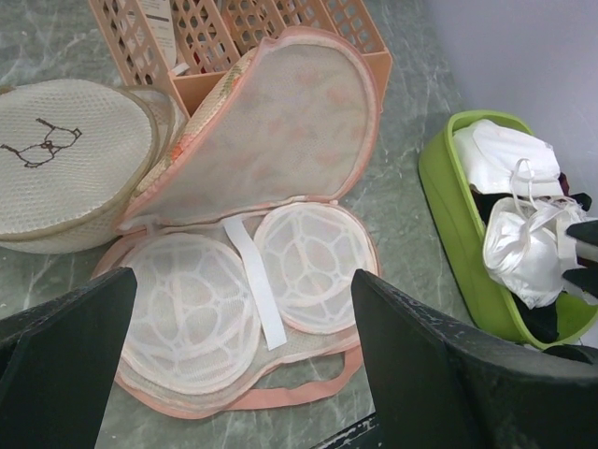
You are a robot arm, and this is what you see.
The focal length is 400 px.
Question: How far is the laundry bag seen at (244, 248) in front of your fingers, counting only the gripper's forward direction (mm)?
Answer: 168 millimetres

